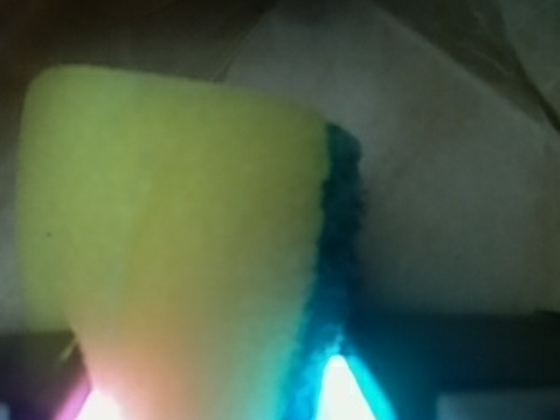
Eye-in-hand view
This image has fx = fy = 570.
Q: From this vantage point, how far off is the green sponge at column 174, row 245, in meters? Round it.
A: 0.07 m
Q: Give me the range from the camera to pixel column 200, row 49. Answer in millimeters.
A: 71 mm
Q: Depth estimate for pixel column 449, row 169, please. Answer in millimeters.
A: 75 mm
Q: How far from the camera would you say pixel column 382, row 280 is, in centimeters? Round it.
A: 8 cm
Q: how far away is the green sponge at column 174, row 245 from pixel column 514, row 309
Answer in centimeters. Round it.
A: 4 cm
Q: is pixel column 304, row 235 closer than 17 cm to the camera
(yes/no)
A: Yes
